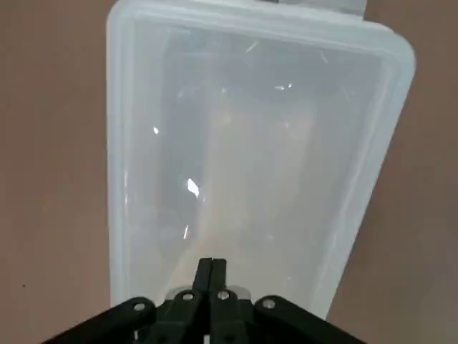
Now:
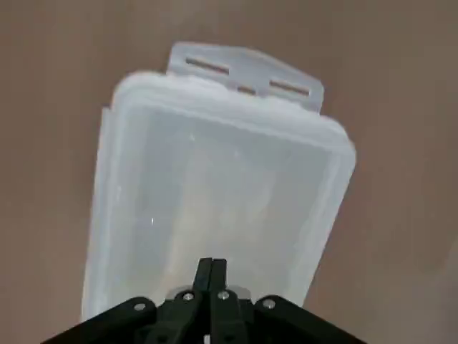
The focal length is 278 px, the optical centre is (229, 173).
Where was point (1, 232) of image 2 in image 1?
[38, 201]
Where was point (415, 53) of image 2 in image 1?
out of view
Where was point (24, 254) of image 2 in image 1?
[61, 222]
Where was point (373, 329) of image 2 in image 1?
[431, 296]
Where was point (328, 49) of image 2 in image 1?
out of view
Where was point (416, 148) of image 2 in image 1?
out of view
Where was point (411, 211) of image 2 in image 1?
out of view
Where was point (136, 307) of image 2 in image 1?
on the gripper
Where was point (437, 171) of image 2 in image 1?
out of view
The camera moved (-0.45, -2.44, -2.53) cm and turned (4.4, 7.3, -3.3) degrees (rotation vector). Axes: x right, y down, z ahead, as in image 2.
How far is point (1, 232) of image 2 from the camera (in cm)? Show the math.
Same point in image 1: (38, 201)
Lens distortion: small
Corrected for the turn = (38, 201) rotated by (-4.4, -7.3, 3.3) degrees = (-24, 213)
Shift in x = -24 − 1 = -25 px
Pixels from centre = -24 − 229 = -253 px
Depth = (focal length × move right − pixels from centre × move ahead) / shift = (278 × (-0.45) − (-253) × (-2.53)) / (-25) = (-125.1 − 640.09) / (-25) = -765.19 / (-25) = 30.6 cm
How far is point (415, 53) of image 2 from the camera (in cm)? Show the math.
Same point in image 1: out of view, so can't triangulate
Depth ≈ 27.1 cm
